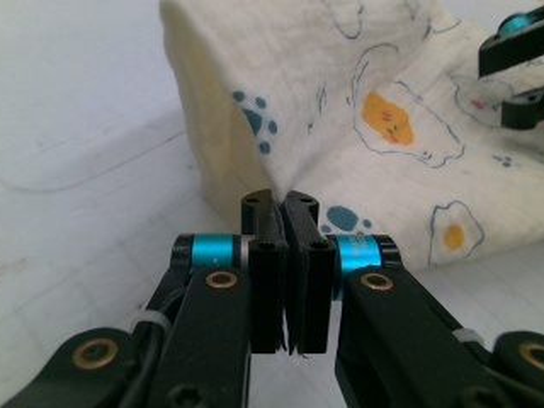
| the spot at (437, 164) depth (from camera) | 196 millimeters |
| the cloth at (354, 128) camera range | 197 millimeters |
